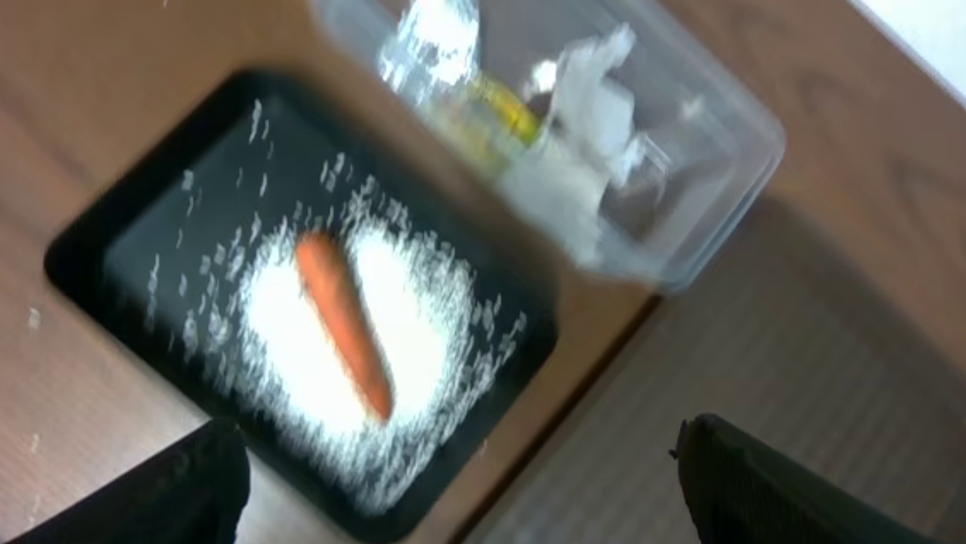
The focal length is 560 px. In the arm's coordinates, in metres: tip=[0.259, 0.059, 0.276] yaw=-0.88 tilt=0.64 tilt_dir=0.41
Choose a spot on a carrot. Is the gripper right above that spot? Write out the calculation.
Carrot: at (320, 259)
Spot straight below the gripper: (372, 366)
Gap right in the picture: about -0.035 m
Gap up in the picture: about 0.068 m
Picture right, in the arm's axes = (cos(yaw), sin(yaw)) = (cos(-0.88), sin(-0.88)) = (0.637, -0.771)
Picture up, in the arm's axes = (-sin(yaw), cos(yaw)) = (0.771, 0.637)
Move = gap right * picture right + gap up * picture up = -0.035 * (0.637, -0.771) + 0.068 * (0.771, 0.637) = (0.030, 0.070) m
New position = tip + move = (0.259, 0.059) + (0.030, 0.070) = (0.289, 0.129) m
Length of the move = sqrt(0.030^2 + 0.070^2) = 0.076 m
Lined up (within 0.02 m)? 0.076 >= 0.02, so no
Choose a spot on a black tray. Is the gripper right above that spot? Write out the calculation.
Black tray: at (118, 236)
Spot straight below the gripper: (372, 366)
Gap right in the picture: about -0.164 m
Gap up in the picture: about 0.081 m
Picture right, in the arm's axes = (cos(yaw), sin(yaw)) = (cos(-0.88), sin(-0.88)) = (0.637, -0.771)
Picture up, in the arm's axes = (-sin(yaw), cos(yaw)) = (0.771, 0.637)
Move = gap right * picture right + gap up * picture up = -0.164 * (0.637, -0.771) + 0.081 * (0.771, 0.637) = (-0.042, 0.178) m
New position = tip + move = (0.259, 0.059) + (-0.042, 0.178) = (0.217, 0.237) m
Length of the move = sqrt((-0.042)^2 + 0.178^2) = 0.183 m
Lined up (within 0.02 m)? 0.183 >= 0.02, so no
